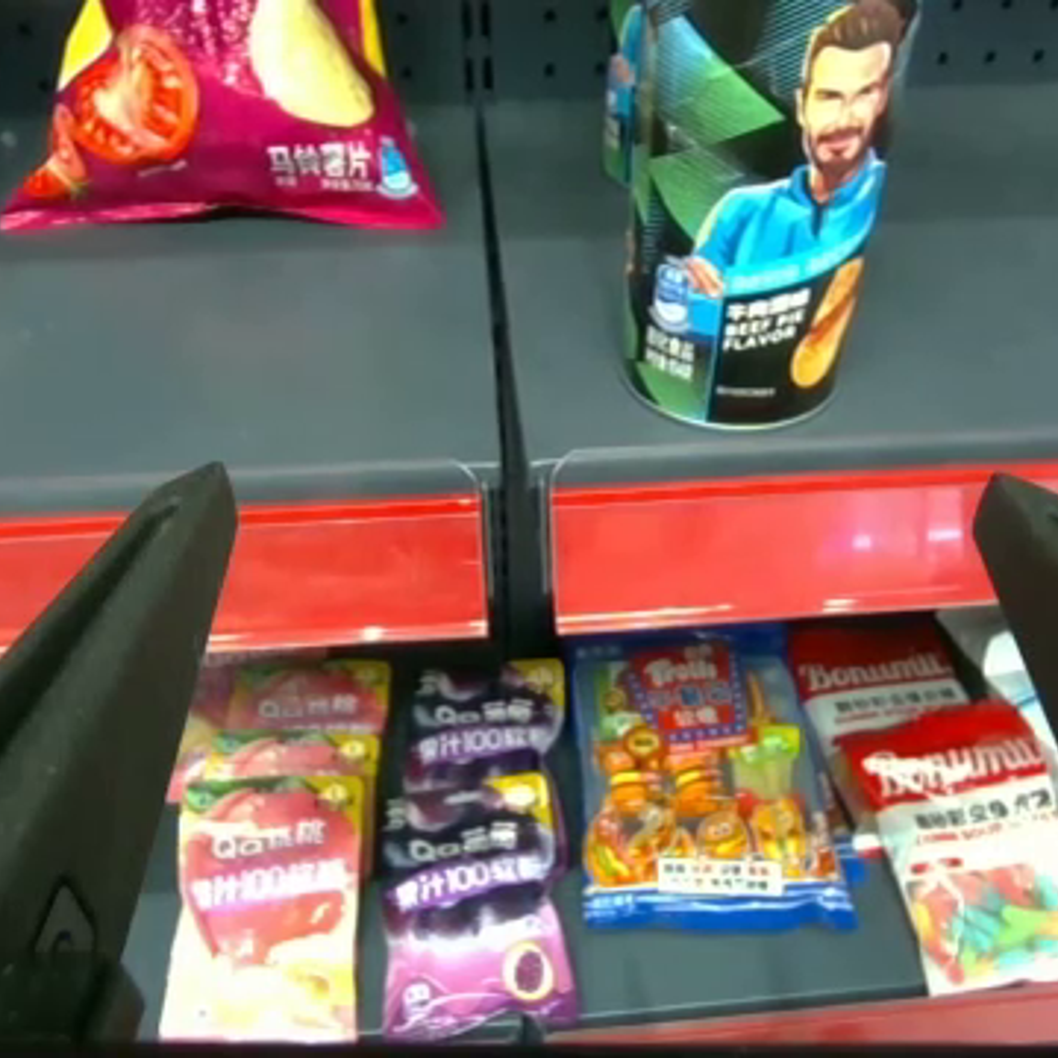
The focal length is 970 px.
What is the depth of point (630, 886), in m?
0.573
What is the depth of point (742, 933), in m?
0.575
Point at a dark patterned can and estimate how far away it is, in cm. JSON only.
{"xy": [771, 72], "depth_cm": 20.9}
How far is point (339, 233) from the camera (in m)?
0.370
